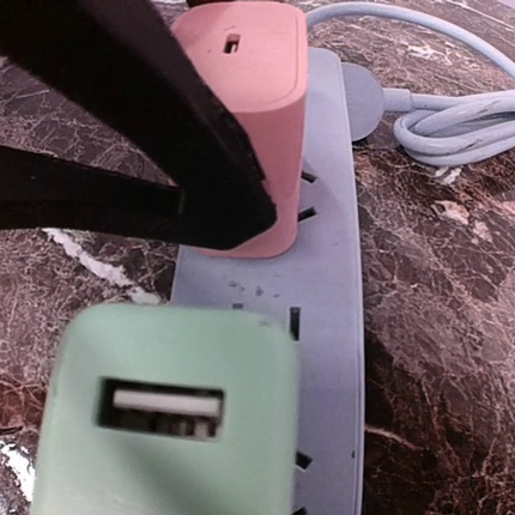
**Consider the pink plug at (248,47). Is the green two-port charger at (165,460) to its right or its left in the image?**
Left

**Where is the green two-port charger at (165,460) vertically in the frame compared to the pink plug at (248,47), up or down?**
Down

